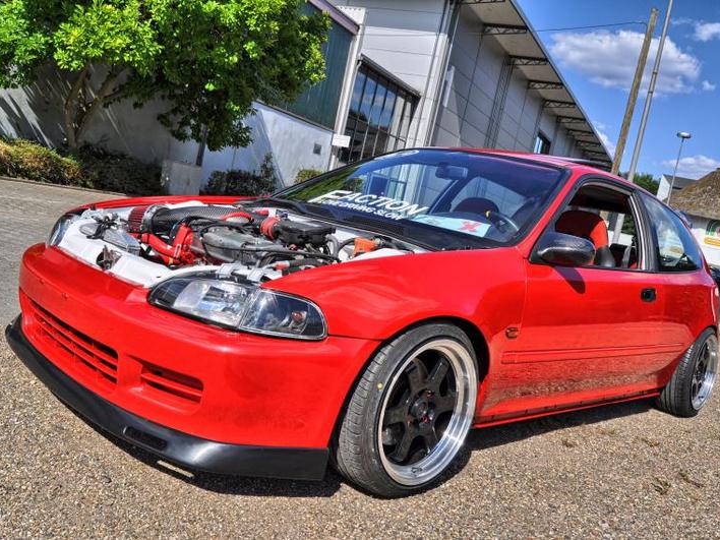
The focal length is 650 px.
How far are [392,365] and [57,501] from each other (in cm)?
122

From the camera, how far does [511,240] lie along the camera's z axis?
122 inches

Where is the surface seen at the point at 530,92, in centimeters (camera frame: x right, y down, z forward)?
(997, -1043, 3828)

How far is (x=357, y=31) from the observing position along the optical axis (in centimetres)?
2173

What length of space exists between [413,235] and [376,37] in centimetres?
2557

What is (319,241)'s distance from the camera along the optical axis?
10.3 ft

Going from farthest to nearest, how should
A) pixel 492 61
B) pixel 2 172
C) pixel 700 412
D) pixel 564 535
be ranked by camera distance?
pixel 492 61, pixel 2 172, pixel 700 412, pixel 564 535

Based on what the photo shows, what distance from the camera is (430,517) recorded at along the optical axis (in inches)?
99.6

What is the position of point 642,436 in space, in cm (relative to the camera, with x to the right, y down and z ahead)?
(180, 106, 417)

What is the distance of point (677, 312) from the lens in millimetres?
4231

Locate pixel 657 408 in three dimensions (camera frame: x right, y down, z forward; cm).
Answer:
(224, 104, 492)

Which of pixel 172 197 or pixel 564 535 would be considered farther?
pixel 172 197

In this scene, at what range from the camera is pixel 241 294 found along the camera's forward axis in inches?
88.7

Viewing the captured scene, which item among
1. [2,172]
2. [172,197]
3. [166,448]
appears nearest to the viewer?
[166,448]

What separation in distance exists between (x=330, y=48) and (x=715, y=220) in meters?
40.5

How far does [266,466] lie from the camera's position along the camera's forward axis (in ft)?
7.37

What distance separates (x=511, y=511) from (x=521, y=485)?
0.97ft

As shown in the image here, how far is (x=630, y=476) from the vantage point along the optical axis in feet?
11.2

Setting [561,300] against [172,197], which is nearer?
[561,300]

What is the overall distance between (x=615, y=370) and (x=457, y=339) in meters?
1.57

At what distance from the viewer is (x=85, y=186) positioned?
42.9 ft

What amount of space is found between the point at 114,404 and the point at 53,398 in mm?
839

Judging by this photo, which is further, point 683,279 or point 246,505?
point 683,279
